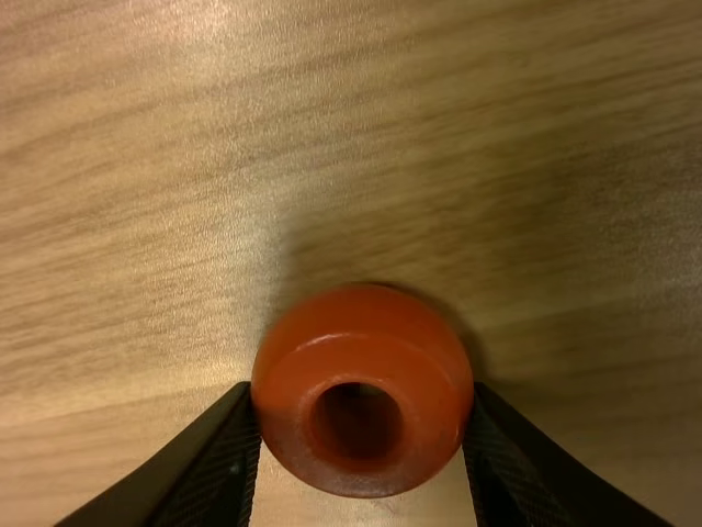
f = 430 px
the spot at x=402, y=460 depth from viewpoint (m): 0.078
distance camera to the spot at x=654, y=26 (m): 0.070
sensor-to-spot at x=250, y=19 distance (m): 0.075
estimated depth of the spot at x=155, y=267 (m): 0.092
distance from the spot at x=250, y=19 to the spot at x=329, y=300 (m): 0.052
